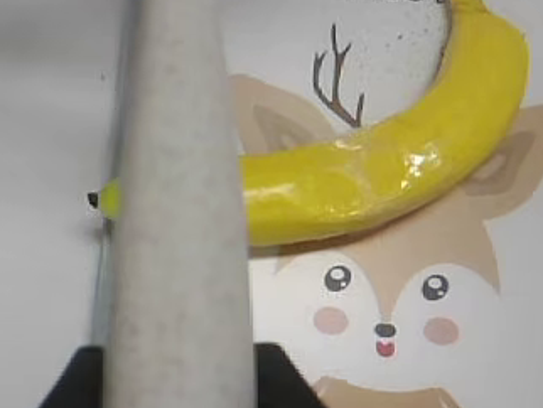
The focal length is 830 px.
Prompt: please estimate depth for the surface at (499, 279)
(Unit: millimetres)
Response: It's roughly 345 mm from the lens.

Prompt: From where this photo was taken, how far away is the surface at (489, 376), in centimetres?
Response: The depth is 33.3 cm.

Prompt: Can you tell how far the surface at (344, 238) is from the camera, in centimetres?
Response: 34.1 cm, roughly.

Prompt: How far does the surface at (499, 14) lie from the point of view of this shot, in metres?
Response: Somewhere near 0.377 m.

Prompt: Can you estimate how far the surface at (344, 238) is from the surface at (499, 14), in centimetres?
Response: I get 12.4 cm.

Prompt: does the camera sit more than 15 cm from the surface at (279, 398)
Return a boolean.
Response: False

